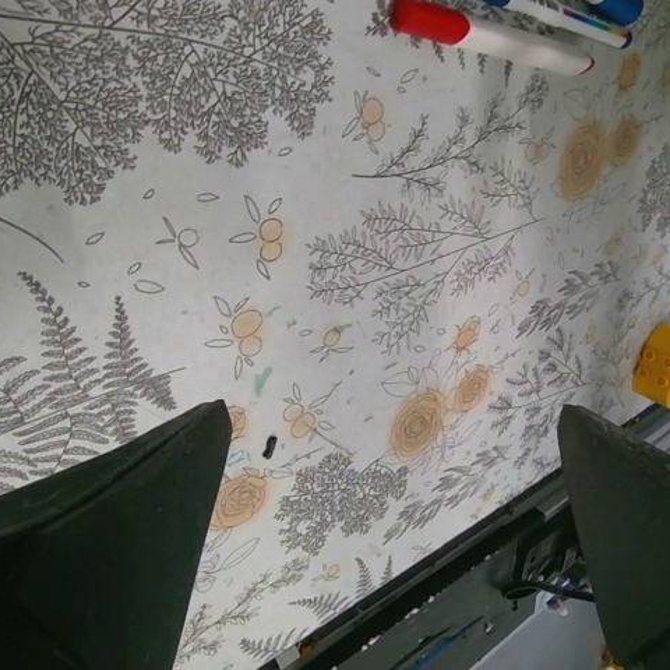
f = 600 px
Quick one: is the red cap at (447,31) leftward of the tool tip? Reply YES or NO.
NO
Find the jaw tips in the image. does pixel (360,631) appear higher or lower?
lower
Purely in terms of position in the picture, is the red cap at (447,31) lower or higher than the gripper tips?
higher
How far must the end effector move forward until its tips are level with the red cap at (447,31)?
6.2 in
